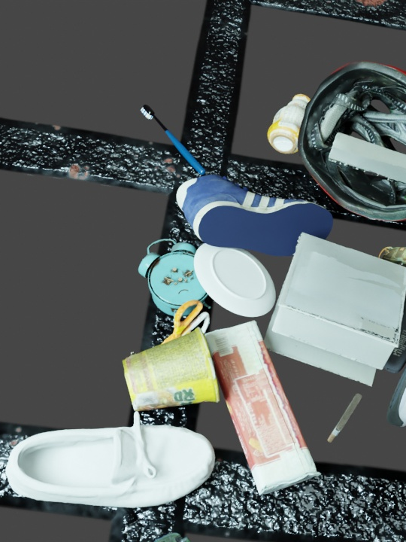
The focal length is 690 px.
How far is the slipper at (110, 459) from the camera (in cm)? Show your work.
Opposite edges: (7, 459), (215, 459)
Real size across the line of sight ≈ 24.9 cm
Size in pixels = 215 - 7 = 208 px
Depth = focal length * real size / size in pixels = 690 * 24.9 / 208 = 82.6 cm
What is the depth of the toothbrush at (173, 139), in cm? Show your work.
Opposite edges: (142, 106), (203, 175)
Real size across the line of sight ≈ 15.2 cm
Size in pixels = sqrt((203 - 142)^2 + (175 - 106)^2) = 92 px
Depth = focal length * real size / size in pixels = 690 * 15.2 / 92 = 114.0 cm
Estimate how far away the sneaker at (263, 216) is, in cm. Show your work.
Opposite edges: (175, 194), (326, 237)
Real size across the line of sight ≈ 23.7 cm
Size in pixels = sqrt((326 - 175)^2 + (237 - 194)^2) = 157 px
Depth = focal length * real size / size in pixels = 690 * 23.7 / 157 = 104.2 cm
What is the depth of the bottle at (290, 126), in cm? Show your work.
Opposite edges: (297, 94), (282, 153)
Real size across the line of sight ≈ 10.3 cm
Size in pixels = sqrt((297 - 282)^2 + (153 - 94)^2) = 61 px
Depth = focal length * real size / size in pixels = 690 * 10.3 / 61 = 116.5 cm
